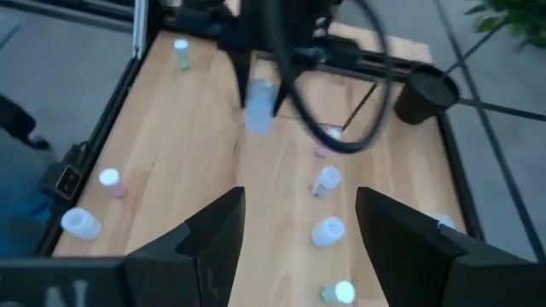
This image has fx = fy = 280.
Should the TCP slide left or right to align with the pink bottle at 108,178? left
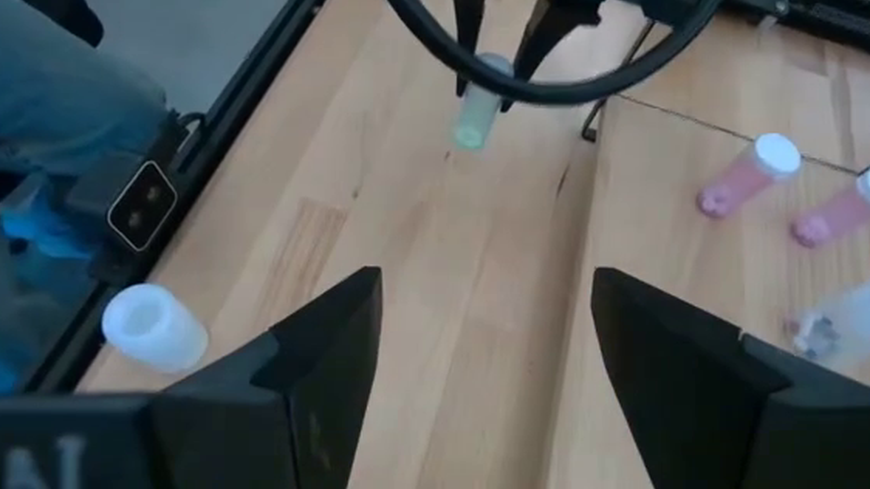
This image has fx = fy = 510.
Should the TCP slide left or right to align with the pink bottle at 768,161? right
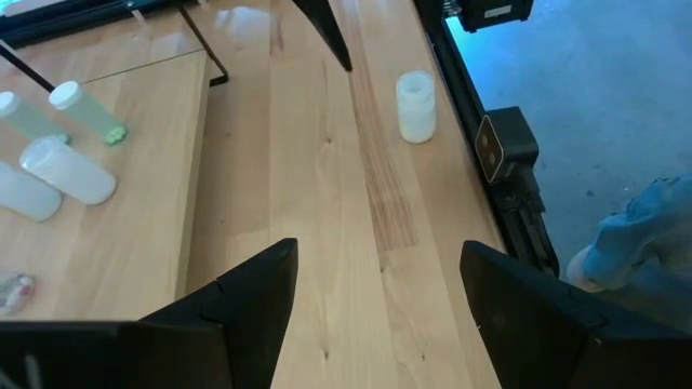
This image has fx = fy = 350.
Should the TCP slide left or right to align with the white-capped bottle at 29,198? left
